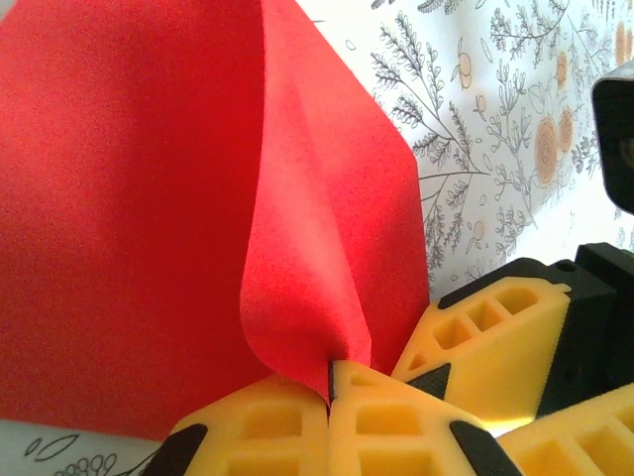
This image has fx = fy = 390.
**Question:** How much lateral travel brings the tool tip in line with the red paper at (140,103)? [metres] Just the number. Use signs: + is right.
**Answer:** -0.034

